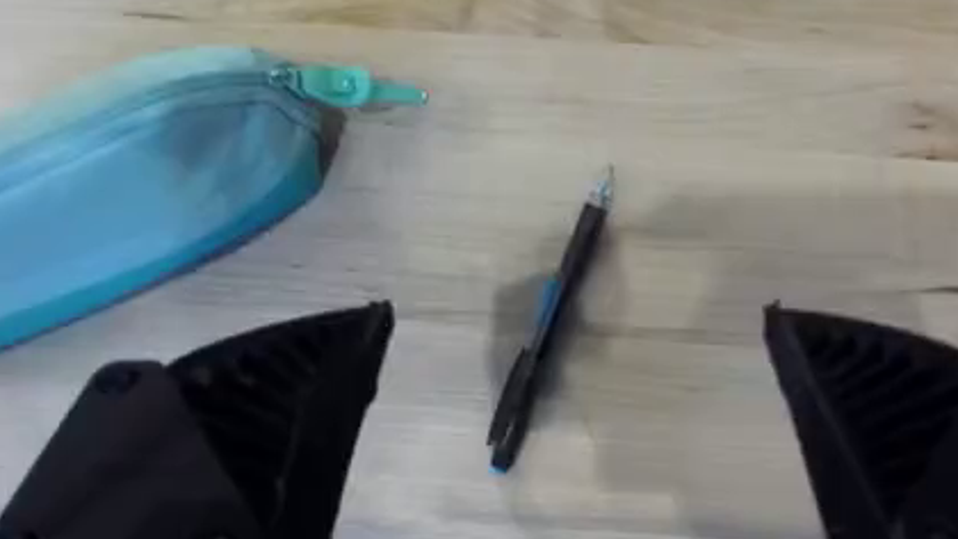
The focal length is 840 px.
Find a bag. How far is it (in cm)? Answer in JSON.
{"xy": [71, 197], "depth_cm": 31.6}
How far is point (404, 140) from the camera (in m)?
0.394
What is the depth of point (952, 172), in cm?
38.1
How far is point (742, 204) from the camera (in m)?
0.385
